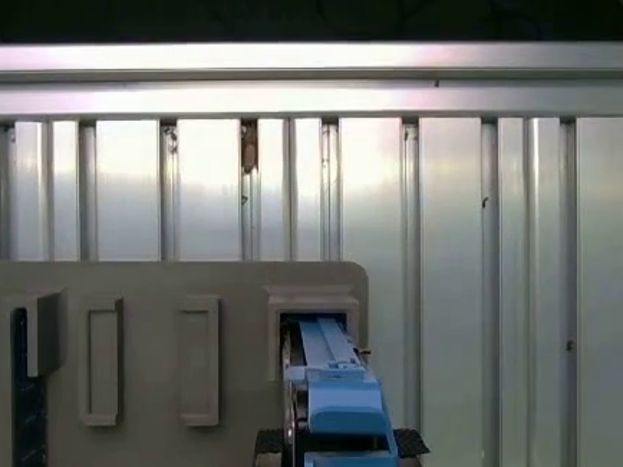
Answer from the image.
Length of the straight line joining the spot at pixel (576, 48) and the spot at pixel (550, 296) in metres? Format: JSON -> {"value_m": 0.126}
From the camera, how far is the spot at pixel (550, 296) in metres? Format: JSON -> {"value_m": 0.290}
In the actual world, the spot at pixel (518, 53) is how far from the spot at pixel (613, 256) in metres? Format: JSON -> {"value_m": 0.113}
how far away is the spot at pixel (280, 117) from the camera in this shot
(in metres) Format: JSON -> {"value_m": 0.284}
Can you tell how far the spot at pixel (55, 434) is from the camera in metres? Format: JSON -> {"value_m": 0.271}
What's the range from the camera to the spot at pixel (576, 48) in metres? Format: JSON -> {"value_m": 0.287}
What depth would a depth sensor at the camera report for the spot at pixel (613, 256) in metres? Format: JSON -> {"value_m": 0.291}
